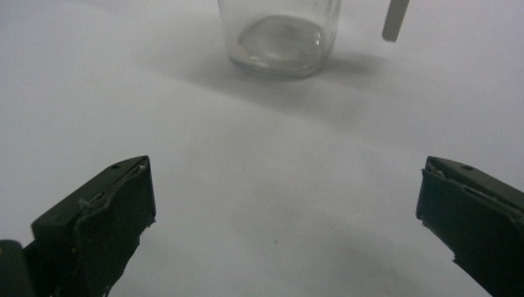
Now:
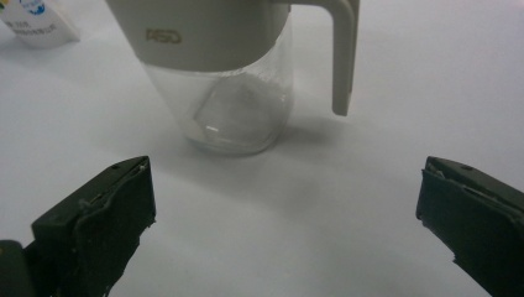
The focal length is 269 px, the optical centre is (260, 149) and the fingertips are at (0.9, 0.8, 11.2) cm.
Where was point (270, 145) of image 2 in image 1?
[315, 71]
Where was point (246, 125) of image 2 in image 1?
[291, 53]
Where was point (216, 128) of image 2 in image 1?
[262, 53]
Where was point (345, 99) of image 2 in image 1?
[399, 23]
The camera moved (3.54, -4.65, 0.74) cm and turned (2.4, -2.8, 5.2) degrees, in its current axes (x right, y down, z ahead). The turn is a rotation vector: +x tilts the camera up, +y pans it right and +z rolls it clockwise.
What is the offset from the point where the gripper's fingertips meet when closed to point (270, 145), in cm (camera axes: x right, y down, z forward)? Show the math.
In image 1: (315, 71)
Lens distortion: small
With the camera's turn undone = (315, 71) rotated by (-2.4, 2.8, -5.2) degrees = (321, 77)
Parallax in y = 77 − 145 = -68 px
Pixels from centre = 77 − 149 = -72 px
Depth = (focal length × move down − pixels from centre × move ahead) / parallax = (269 × (-4.65) − (-72) × 0.74) / (-68) = (-1250.85 − (-53.28)) / (-68) = -1197.57 / (-68) = 17.6 cm
Right of the camera = (x − centre x) × depth / focal length = (270 − 260) × 17.6 / 269 = 0.7 cm
Down from the camera = (y − centre y) × depth / focal length = (145 − 149) × 17.6 / 269 = -0.3 cm
From the fingertips = (right, down, depth) − fingertips = (0.7, -0.3, 17.6) − (0.9, 0.8, 11.2) = (-0.2, -1.1, 6.4) cm
If I closed now, would that point be between the fingertips? no
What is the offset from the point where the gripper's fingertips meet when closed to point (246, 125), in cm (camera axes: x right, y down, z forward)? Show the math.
In image 1: (291, 53)
Lens distortion: small
With the camera's turn undone = (291, 53) rotated by (-2.4, 2.8, -5.2) degrees = (296, 62)
Parallax in y = 62 − 125 = -63 px
Pixels from centre = 62 − 149 = -87 px
Depth = (focal length × move down − pixels from centre × move ahead) / parallax = (269 × (-4.65) − (-87) × 0.74) / (-63) = (-1250.85 − (-64.38)) / (-63) = -1186.47 / (-63) = 18.8 cm
Right of the camera = (x − centre x) × depth / focal length = (246 − 260) × 18.8 / 269 = -1.0 cm
Down from the camera = (y − centre y) × depth / focal length = (125 − 149) × 18.8 / 269 = -1.7 cm
From the fingertips = (right, down, depth) − fingertips = (-1.0, -1.7, 18.8) − (0.9, 0.8, 11.2) = (-1.9, -2.5, 7.6) cm
If I closed now, would that point be between the fingertips? no
